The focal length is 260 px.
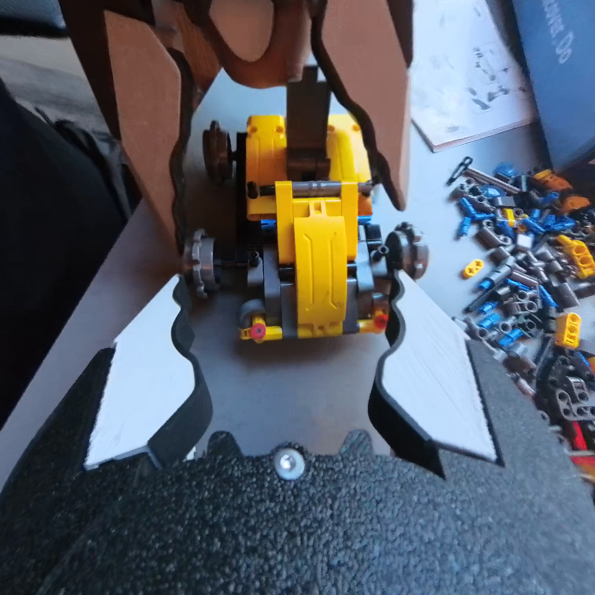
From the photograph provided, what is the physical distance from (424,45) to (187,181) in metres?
0.250

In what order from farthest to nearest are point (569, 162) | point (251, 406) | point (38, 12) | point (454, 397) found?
point (38, 12), point (569, 162), point (251, 406), point (454, 397)

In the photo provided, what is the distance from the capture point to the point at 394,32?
100mm

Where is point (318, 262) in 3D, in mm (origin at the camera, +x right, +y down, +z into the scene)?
(10, -16, 123)

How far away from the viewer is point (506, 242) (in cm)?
18.9

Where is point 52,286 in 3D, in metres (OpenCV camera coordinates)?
(-0.190, -0.009, 0.198)

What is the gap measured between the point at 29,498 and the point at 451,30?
40.0cm

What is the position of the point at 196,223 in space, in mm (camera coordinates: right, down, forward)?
(-72, -52, 183)

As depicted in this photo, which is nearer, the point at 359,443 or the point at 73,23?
the point at 359,443

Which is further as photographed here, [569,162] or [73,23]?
[569,162]

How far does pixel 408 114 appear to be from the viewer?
118 millimetres

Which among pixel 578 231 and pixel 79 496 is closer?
pixel 79 496

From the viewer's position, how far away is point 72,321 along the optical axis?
0.519 feet

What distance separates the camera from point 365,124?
0.400ft

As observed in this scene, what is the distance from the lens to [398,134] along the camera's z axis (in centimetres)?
12.0

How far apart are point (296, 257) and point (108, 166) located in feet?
0.948

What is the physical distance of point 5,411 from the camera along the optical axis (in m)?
0.201

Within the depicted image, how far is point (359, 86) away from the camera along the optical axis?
0.108 m

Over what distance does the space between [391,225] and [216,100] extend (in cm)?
18.0

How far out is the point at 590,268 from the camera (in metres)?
0.179

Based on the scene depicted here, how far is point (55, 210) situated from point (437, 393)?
27.8 cm

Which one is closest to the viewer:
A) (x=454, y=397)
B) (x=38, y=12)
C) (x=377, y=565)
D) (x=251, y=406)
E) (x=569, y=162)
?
(x=377, y=565)

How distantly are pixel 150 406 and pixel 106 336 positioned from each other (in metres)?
0.121
